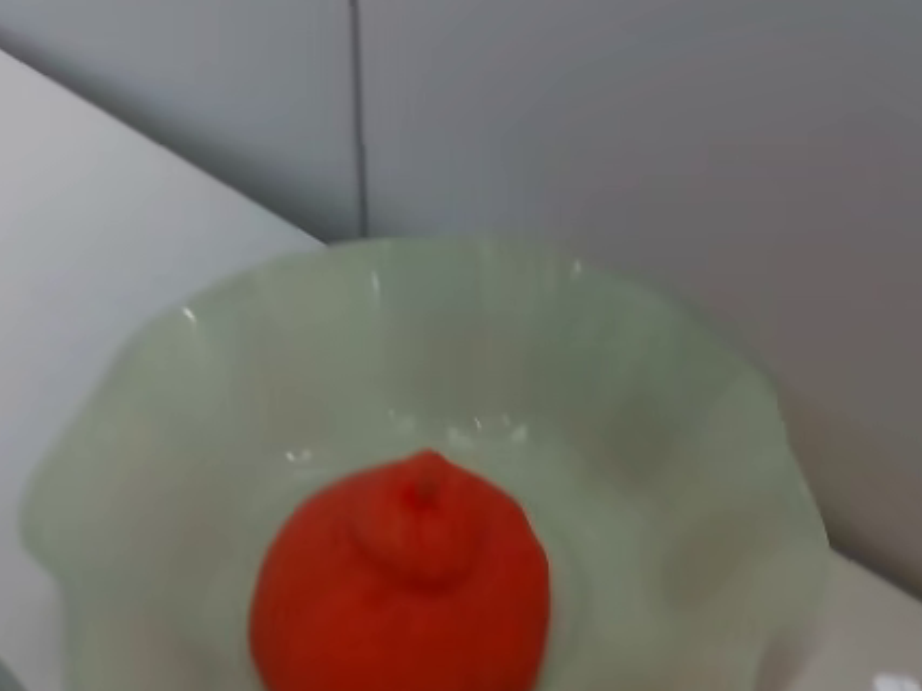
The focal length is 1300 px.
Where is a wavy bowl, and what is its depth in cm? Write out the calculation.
Position in the image: (165, 454)
Edges: (65, 649), (789, 448)
Span in pixels = √((789 - 65)² + (649 - 448)²) = 751 px
Real span ≈ 20.5 cm
Distance = focal length · real span / span in pixels = 1300 · 20.5 / 751 = 35.5 cm
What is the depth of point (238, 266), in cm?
50.3
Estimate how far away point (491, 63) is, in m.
0.42
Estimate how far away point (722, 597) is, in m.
0.38
